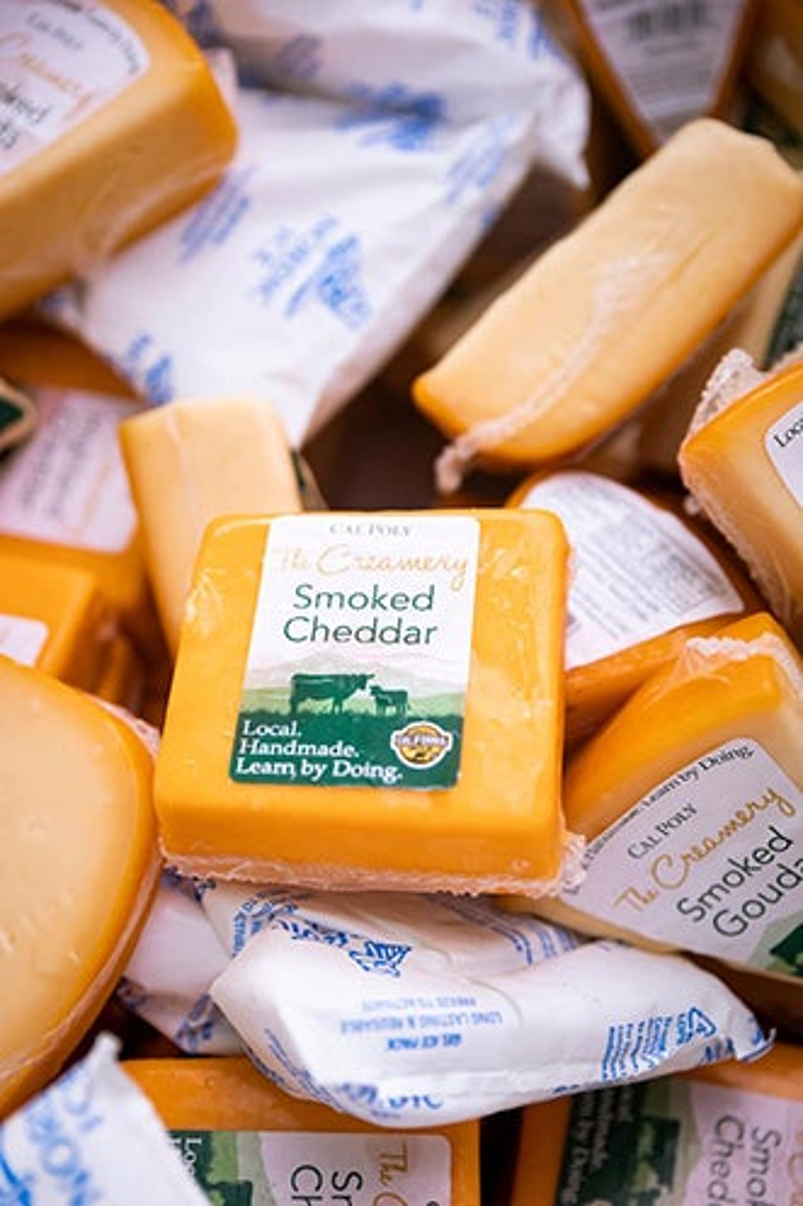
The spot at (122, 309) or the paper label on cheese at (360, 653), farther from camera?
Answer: The spot at (122, 309).
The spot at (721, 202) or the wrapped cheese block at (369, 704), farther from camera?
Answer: The spot at (721, 202).
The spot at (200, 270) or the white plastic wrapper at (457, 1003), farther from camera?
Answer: The spot at (200, 270).
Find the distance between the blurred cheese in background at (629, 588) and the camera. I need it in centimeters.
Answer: About 52.2cm.
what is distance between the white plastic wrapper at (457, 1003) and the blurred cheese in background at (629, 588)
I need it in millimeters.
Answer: About 112mm.
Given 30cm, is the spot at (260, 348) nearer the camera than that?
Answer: Nope.
